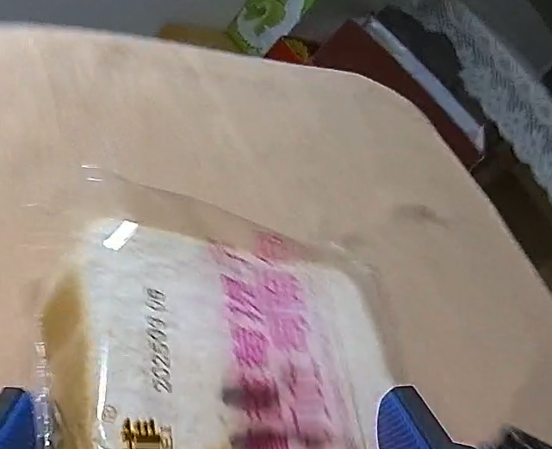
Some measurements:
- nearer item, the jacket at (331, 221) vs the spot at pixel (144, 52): Not in frame
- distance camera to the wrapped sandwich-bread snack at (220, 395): 4 inches
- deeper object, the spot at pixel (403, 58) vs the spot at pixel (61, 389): The spot at pixel (403, 58)
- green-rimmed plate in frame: 0
